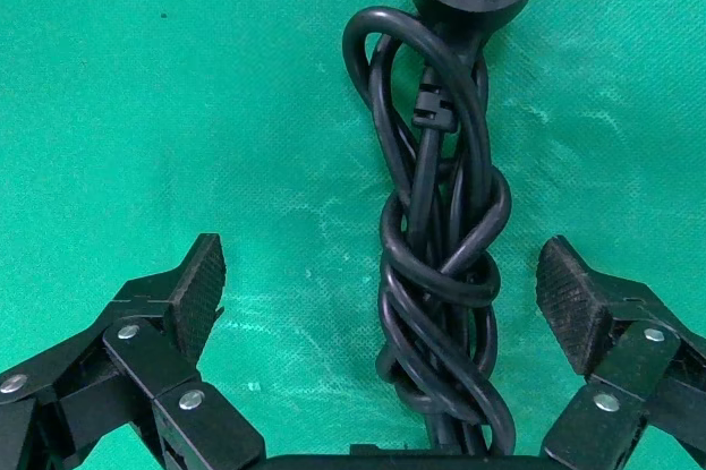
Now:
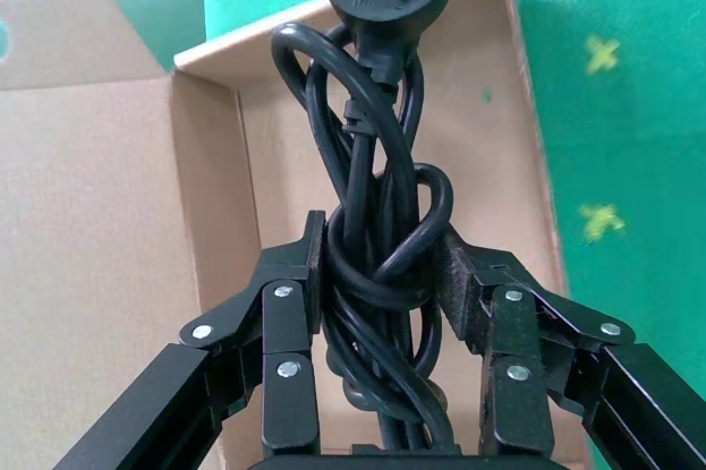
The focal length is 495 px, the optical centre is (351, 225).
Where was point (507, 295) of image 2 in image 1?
on the gripper
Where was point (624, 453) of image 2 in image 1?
on the gripper
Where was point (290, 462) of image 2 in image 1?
on the gripper
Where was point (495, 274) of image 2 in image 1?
on the gripper
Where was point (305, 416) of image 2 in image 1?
on the gripper
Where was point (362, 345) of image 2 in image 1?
moved
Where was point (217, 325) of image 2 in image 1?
on the gripper
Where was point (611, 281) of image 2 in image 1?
out of view
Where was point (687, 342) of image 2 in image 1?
out of view
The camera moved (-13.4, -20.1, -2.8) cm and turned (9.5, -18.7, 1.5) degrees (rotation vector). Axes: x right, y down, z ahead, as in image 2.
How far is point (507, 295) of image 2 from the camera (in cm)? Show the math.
Match in image 1: it moves with the camera, so can't triangulate
Estimated depth: about 11.9 cm
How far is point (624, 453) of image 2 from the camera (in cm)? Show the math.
Match in image 1: it moves with the camera, so can't triangulate
Estimated depth: about 9.7 cm
